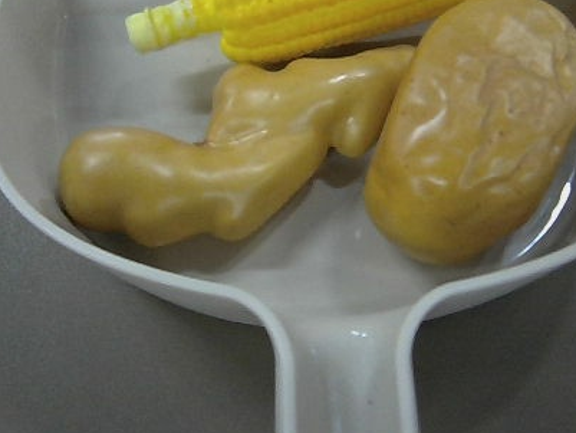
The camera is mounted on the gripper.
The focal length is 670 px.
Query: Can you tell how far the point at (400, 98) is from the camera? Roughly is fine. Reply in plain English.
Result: Around 8 in.
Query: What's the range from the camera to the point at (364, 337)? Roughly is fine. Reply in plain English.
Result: 6 in or so.
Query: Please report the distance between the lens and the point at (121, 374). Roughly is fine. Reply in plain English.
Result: Roughly 8 in.
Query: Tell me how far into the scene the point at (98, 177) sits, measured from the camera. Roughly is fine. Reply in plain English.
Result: Depth: 8 in.
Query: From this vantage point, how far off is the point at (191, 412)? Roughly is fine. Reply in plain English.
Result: About 8 in from the camera.
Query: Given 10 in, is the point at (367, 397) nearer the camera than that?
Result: Yes
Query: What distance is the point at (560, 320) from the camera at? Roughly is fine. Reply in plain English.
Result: I'd say 9 in.
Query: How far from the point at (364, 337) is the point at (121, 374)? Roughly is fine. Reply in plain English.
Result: It comes to 4 in.
